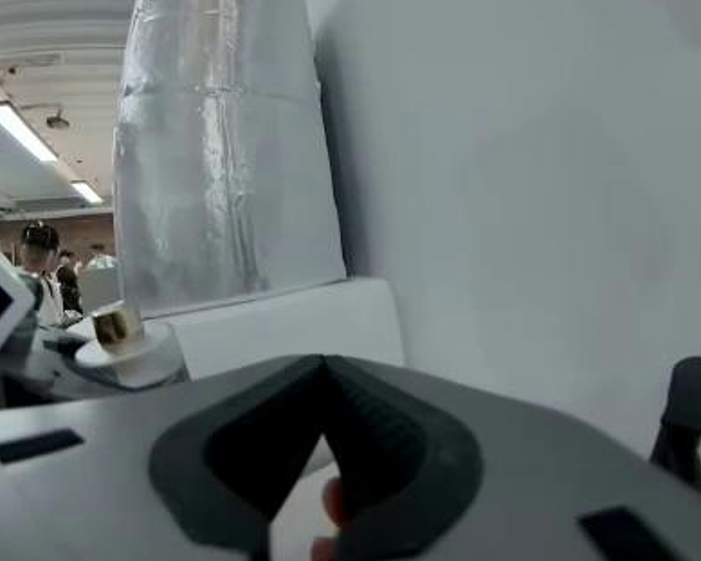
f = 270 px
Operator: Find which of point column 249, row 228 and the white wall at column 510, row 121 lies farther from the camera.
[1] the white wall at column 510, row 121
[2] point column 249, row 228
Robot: [2]
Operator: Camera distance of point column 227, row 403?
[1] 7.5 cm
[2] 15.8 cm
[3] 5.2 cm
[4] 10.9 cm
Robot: [1]
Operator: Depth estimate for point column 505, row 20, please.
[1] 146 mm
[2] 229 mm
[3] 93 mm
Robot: [2]
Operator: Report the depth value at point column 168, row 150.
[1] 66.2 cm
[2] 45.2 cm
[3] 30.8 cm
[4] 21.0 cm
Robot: [3]
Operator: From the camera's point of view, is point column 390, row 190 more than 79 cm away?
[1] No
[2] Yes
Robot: [1]
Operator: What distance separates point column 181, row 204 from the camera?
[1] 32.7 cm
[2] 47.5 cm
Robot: [1]
